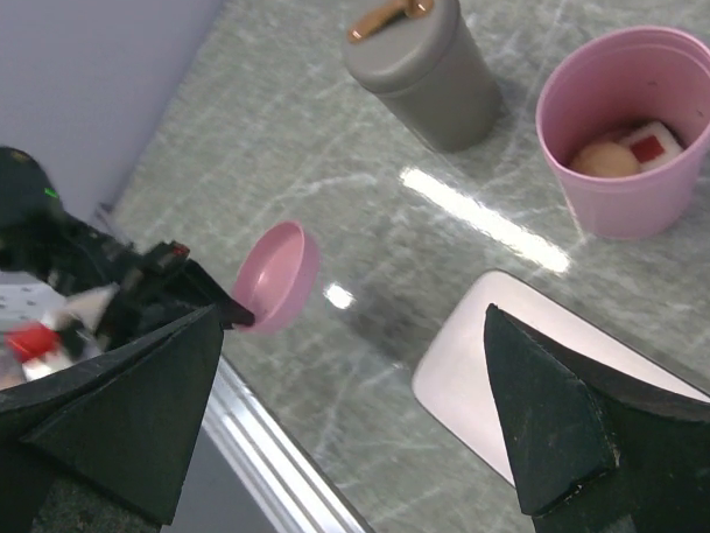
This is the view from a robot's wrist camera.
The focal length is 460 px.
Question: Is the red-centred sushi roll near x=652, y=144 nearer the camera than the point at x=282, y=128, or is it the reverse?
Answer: red-centred sushi roll near x=652, y=144

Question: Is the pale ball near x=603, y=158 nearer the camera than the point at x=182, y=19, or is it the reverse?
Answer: pale ball near x=603, y=158

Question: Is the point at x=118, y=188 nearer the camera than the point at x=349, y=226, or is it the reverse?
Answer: point at x=349, y=226

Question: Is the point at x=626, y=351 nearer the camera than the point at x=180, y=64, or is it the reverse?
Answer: point at x=626, y=351

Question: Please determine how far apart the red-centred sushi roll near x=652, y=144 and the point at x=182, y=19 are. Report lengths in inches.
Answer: 29.6

